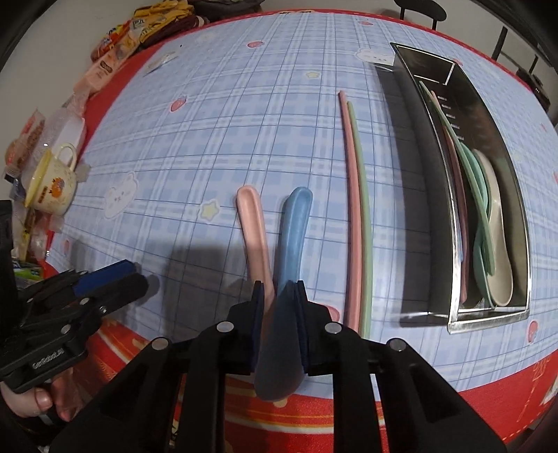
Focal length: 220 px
depth at the blue spoon at (292,229): 146 mm.
depth reading for the pink spoon at (253,229): 151 mm.
the green chopstick at (362,209) range from camera: 145 mm.
pixel (436,184) range from camera: 119 mm.
